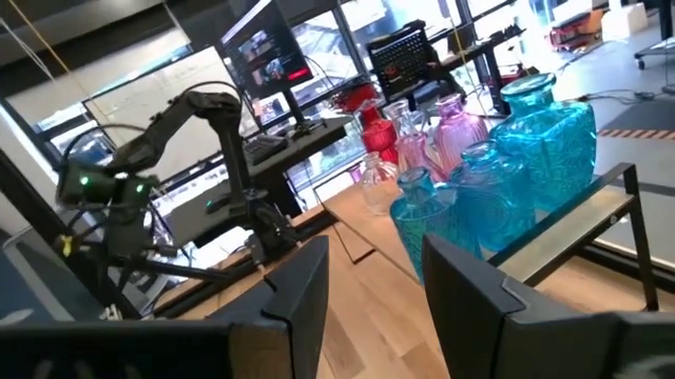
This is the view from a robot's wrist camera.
**Question:** How much is the distance from point (285, 198) to point (275, 87)? (Unit: meters) Tell me briefly.
**Answer:** About 0.48 meters, straight-line.

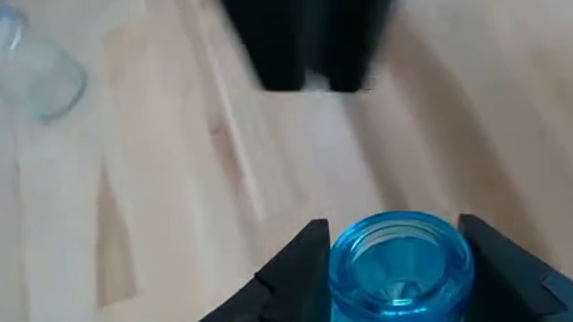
**Question:** How much is the distance from point (391, 65) to point (269, 251)? (Unit: meters) Tell me briefly.
**Answer:** About 0.17 meters, straight-line.

